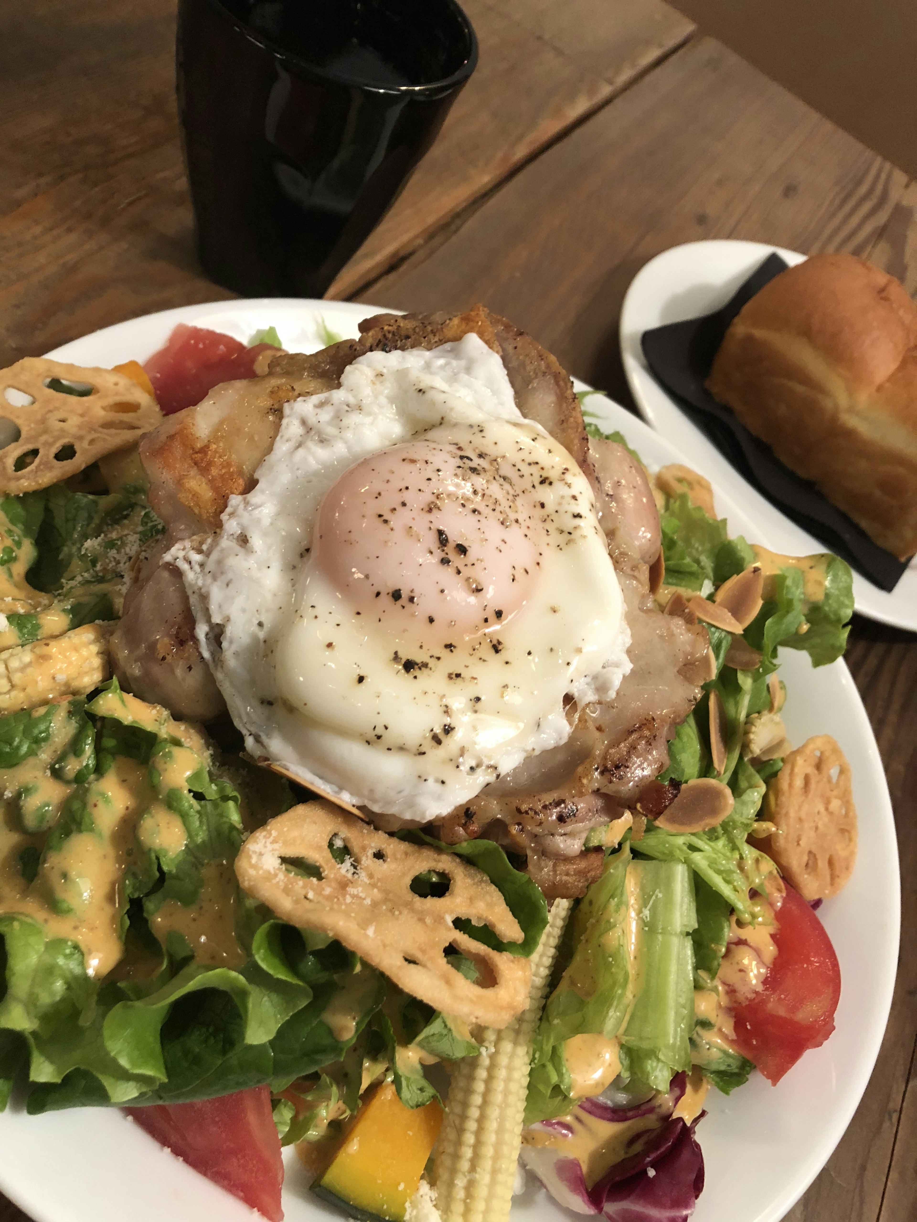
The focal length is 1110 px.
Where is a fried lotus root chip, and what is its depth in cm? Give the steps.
Position in the image: (388, 908)
Edge pixels: (256, 832), (527, 989)
Span in pixels = √((527 - 256)² + (989 - 832)²) = 313 px
Real span ≈ 5.5 cm
Distance = focal length × real span / span in pixels = 1110 × 5.5 / 313 = 19.5 cm
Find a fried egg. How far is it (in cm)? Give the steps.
Position in the image: (408, 588)
Edge pixels: (368, 808), (467, 335)
Span in pixels = √((467 - 368)² + (808 - 335)²) = 483 px
Real span ≈ 8.9 cm
Distance = focal length × real span / span in pixels = 1110 × 8.9 / 483 = 20.5 cm
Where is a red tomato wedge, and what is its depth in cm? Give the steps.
Position in the image: (790, 994)
Edge pixels: (768, 1079), (810, 908)
Span in pixels = √((810 - 768)² + (1079 - 908)²) = 176 px
Real span ≈ 4.0 cm
Distance = focal length × real span / span in pixels = 1110 × 4.0 / 176 = 25.2 cm
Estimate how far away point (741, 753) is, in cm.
28.0
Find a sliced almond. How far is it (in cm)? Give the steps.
Position in the image: (718, 732)
Edge pixels: (715, 692), (720, 774)
Span in pixels = √((720 - 715)² + (774 - 692)²) = 82 px
Real span ≈ 2.0 cm
Distance = focal length × real span / span in pixels = 1110 × 2.0 / 82 = 27.1 cm
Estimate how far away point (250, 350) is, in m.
0.272
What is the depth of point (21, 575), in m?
0.239
